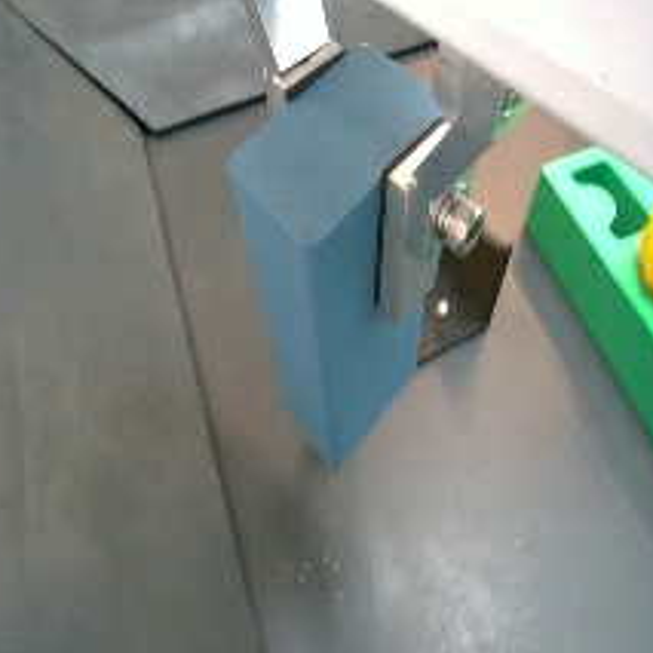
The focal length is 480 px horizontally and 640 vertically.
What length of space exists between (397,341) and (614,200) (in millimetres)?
325

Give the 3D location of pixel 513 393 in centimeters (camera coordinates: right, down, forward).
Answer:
(14.1, 3.8, 35.6)

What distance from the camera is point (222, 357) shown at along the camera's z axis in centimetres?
38.0

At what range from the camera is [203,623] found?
261mm

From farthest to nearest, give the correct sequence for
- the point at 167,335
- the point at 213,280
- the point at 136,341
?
the point at 213,280 → the point at 167,335 → the point at 136,341

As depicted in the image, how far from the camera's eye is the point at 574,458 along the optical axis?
1.089 feet

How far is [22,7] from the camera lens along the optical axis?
18.08 inches

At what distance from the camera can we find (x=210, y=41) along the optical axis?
1.644 ft

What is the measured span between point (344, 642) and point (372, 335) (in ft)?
0.635

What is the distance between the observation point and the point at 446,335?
14.72 inches

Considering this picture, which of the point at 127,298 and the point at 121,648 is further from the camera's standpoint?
the point at 127,298

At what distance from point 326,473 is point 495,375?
0.141 meters

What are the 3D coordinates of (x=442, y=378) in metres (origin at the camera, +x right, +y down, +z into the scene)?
(0.089, 0.030, 0.365)

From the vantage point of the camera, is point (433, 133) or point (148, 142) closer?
point (433, 133)

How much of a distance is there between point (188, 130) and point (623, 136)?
50.1 cm

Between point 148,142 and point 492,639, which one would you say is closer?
point 492,639

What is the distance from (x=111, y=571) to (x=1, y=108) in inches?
11.58

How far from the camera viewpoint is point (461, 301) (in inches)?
15.21

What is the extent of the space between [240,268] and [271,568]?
196 mm

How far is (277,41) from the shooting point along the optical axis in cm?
12.4

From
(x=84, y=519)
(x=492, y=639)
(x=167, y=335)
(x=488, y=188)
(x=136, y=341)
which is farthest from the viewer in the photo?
(x=488, y=188)

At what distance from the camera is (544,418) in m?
0.346

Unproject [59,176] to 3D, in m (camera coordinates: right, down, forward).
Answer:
(-0.209, -0.088, 0.377)
